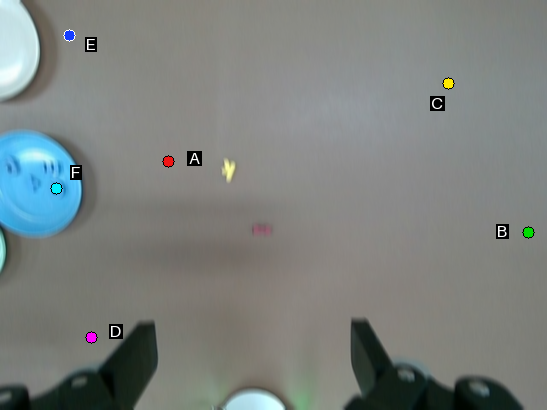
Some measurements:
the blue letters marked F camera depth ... 0.64m.
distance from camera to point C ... 0.59m.
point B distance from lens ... 0.63m.
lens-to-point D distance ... 0.70m.
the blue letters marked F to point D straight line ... 0.33m.
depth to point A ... 0.63m.
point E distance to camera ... 0.59m.
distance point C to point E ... 0.69m.
